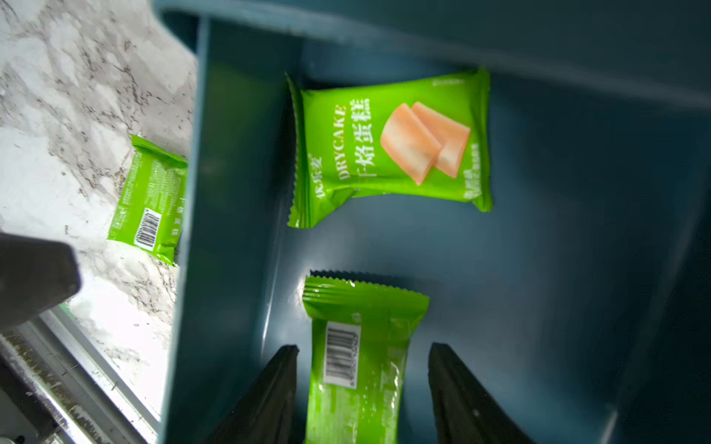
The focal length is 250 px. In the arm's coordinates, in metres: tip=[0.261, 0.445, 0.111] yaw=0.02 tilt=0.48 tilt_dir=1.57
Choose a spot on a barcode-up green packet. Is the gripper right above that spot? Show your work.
Barcode-up green packet: pixel (357, 357)
Where the gripper would land: (358, 349)
Offset right in the picture ≈ 0.000 m
Offset up in the picture ≈ -0.003 m
Picture right, in the arm's axes = (cos(yaw), sin(yaw)) = (cos(0.02), sin(0.02)) = (1.000, 0.020)
Picture up, in the arm's axes = (-sin(yaw), cos(yaw)) = (-0.020, 1.000)
Move = offset right × picture right + offset up × picture up = 0.000 × (1.000, 0.020) + (-0.003) × (-0.020, 1.000) = (0.000, -0.003) m
New position = tip + move = (0.261, 0.445) + (0.000, -0.003) = (0.261, 0.442) m
Length of the move = √(0.000² + (-0.003)²) = 0.003 m
Lined up (within 0.02 m)? 0.003 < 0.02, so yes
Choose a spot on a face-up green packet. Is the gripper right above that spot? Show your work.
Face-up green packet: pixel (393, 141)
Where the gripper would land: (358, 349)
Offset right in the picture ≈ 0.013 m
Offset up in the picture ≈ 0.078 m
Picture right, in the arm's axes = (cos(yaw), sin(yaw)) = (cos(0.02), sin(0.02)) = (1.000, 0.020)
Picture up, in the arm's axes = (-sin(yaw), cos(yaw)) = (-0.020, 1.000)
Move = offset right × picture right + offset up × picture up = 0.013 × (1.000, 0.020) + 0.078 × (-0.020, 1.000) = (0.011, 0.078) m
New position = tip + move = (0.261, 0.445) + (0.011, 0.078) = (0.272, 0.523) m
Length of the move = √(0.011² + 0.078²) = 0.079 m
Lined up (within 0.02 m)? 0.079 ≥ 0.02, so no
